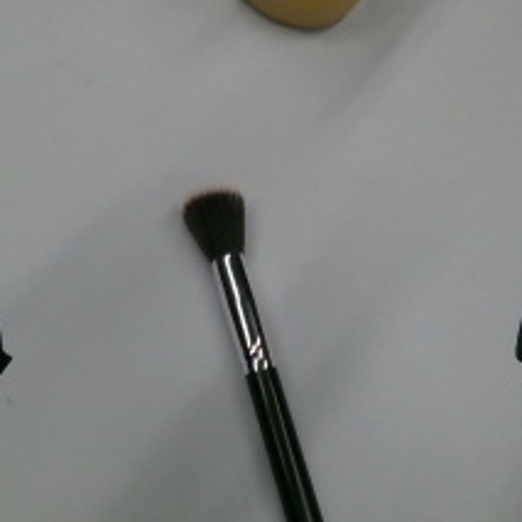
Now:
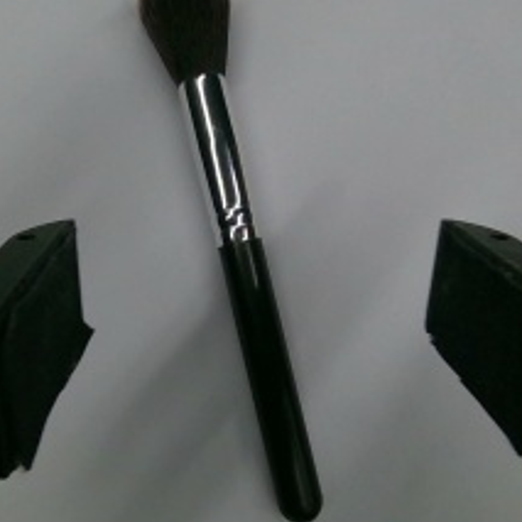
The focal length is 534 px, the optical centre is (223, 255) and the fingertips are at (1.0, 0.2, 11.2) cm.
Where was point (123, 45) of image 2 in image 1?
[171, 236]
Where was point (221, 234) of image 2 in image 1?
[247, 365]
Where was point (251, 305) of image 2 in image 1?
[272, 417]
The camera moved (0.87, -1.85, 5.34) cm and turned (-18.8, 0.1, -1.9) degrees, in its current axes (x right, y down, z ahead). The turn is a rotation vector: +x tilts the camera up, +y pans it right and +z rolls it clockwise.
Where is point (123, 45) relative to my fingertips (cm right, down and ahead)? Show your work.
In image 1: (171, 236)
Lens distortion: small
Without the rotation = (171, 236) rotated by (18.8, -0.1, 1.9) degrees = (170, 50)
Parallax in x = 170 - 123 = 47 px
Pixels from centre = 170 - 223 = -53 px
Depth = (focal length * move right - pixels from centre * move ahead) / parallax = (534 * 0.87 - (-53) * 5.34) / 47 = (464.58 - (-283.02)) / 47 = 747.6 / 47 = 15.9 cm
Right of the camera = (x - centre x) * depth / focal length = (123 - 223) * 15.9 / 534 = -3.0 cm
Down from the camera = (y - centre y) * depth / focal length = (45 - 255) * 15.9 / 534 = -6.3 cm
Offset = (right, down, depth) - fingertips = (-3.0, -6.3, 15.9) - (1.0, 0.2, 11.2) = (-4.0, -6.5, 4.7) cm
Between the fingers? no
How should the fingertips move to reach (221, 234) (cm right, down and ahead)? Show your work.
In image 1: (247, 365)
Lens distortion: small
Without the rotation = (247, 365) rotated by (18.8, -0.1, 1.9) degrees = (245, 189)
Parallax in y = 189 - 234 = -45 px
Pixels from centre = 189 - 255 = -66 px
Depth = (focal length * move down - pixels from centre * move ahead) / parallax = (534 * (-1.85) - (-66) * 5.34) / (-45) = (-987.9 - (-352.44)) / (-45) = -635.46 / (-45) = 14.1 cm
Right of the camera = (x - centre x) * depth / focal length = (221 - 223) * 14.1 / 534 = -0.1 cm
Down from the camera = (y - centre y) * depth / focal length = (234 - 255) * 14.1 / 534 = -0.6 cm
Offset = (right, down, depth) - fingertips = (-0.1, -0.6, 14.1) - (1.0, 0.2, 11.2) = (-1.1, -0.8, 2.9) cm
Between the fingers? no
